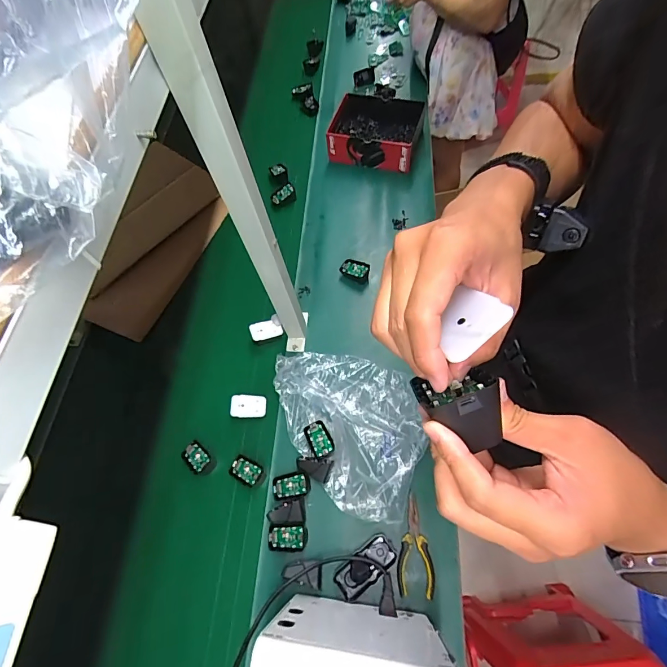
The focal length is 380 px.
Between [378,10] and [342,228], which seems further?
[378,10]

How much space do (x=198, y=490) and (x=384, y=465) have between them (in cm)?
35.2

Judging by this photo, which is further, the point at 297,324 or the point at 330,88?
the point at 330,88

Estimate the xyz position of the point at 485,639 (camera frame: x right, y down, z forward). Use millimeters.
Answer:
(345, 694, 856)

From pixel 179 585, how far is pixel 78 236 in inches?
25.63

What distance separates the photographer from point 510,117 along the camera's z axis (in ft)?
6.616

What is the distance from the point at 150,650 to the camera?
58.1cm

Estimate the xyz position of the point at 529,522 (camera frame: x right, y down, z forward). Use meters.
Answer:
(0.096, 0.093, 0.185)

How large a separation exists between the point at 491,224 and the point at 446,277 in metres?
0.052

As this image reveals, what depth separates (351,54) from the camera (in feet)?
4.207

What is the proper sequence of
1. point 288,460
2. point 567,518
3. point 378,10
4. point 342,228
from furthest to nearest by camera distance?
point 378,10 → point 342,228 → point 288,460 → point 567,518

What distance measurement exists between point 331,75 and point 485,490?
1368mm

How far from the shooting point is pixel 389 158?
3.299 ft

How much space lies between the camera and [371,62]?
1290mm

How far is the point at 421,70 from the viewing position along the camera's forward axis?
1.182 meters

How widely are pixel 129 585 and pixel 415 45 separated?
59.31 inches

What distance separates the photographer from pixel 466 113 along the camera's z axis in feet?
3.759

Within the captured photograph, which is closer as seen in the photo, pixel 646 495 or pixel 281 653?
pixel 646 495

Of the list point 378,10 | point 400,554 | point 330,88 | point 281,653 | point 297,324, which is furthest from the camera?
point 378,10

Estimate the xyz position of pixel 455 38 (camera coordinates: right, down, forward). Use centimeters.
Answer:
(33.9, -82.0, 104.8)

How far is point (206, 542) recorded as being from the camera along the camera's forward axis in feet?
2.256

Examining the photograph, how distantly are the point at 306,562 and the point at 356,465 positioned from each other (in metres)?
0.178

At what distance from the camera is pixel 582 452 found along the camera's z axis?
21.0 cm
